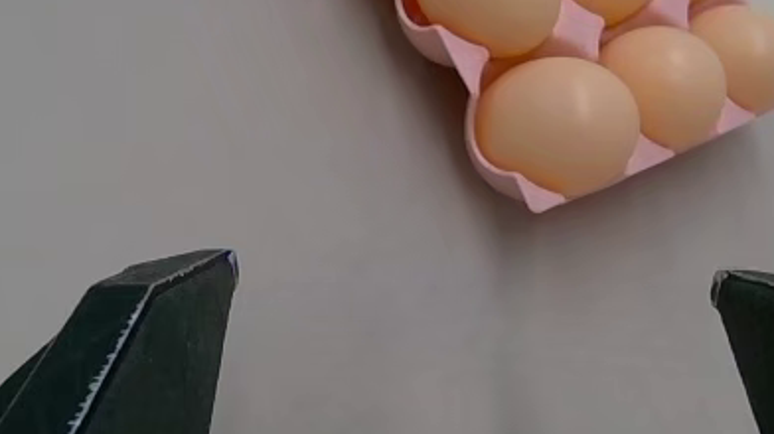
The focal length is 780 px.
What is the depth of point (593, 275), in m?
0.230
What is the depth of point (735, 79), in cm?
24.7
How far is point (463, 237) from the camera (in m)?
0.218
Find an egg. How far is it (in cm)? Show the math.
Location: (557, 123)
Edges: (488, 90), (631, 152)
Size in pixels = sqrt((631 - 488)**2 + (152 - 90)**2) = 156 px
Real size ~ 4.2 cm
Distance from the camera = focal length * real size / size in pixels = 780 * 4.2 / 156 = 21.0 cm
